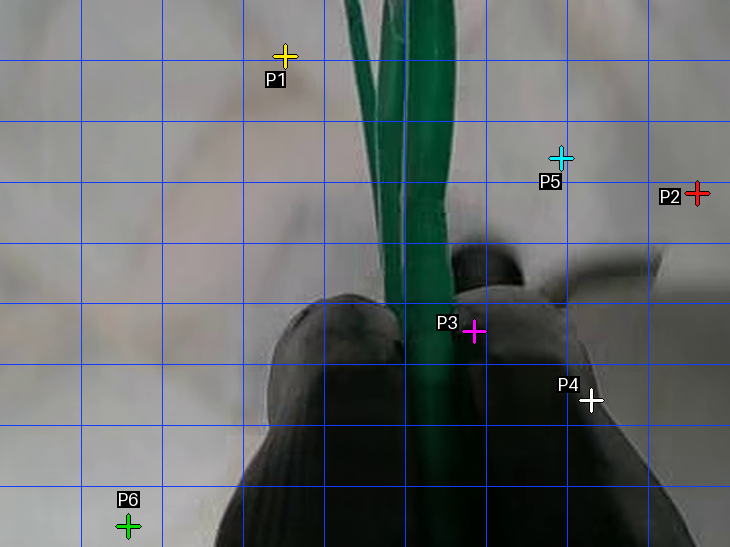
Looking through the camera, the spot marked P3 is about 8.2 cm away.
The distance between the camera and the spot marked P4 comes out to 7.1 cm.
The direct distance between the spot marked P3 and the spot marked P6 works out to 63.8 cm.
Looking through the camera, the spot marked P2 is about 61.3 cm away.
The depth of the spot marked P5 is 61.0 cm.
